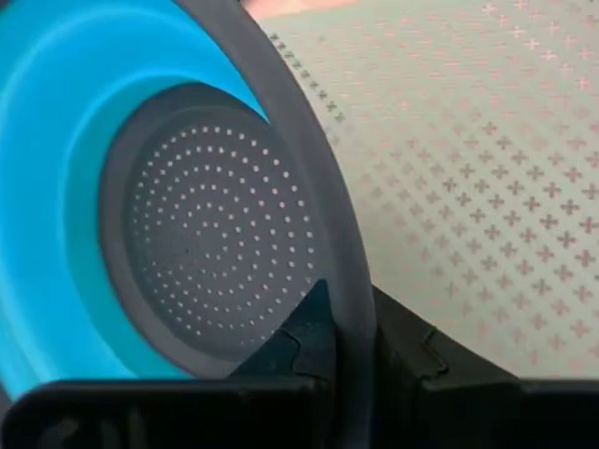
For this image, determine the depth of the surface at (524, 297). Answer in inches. 7.5 in
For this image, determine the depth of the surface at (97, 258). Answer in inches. 7.5 in
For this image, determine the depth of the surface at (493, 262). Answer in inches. 7.8 in
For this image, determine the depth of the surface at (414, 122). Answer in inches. 9.0 in
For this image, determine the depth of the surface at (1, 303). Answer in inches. 7.0 in
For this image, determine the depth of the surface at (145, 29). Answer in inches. 5.1 in
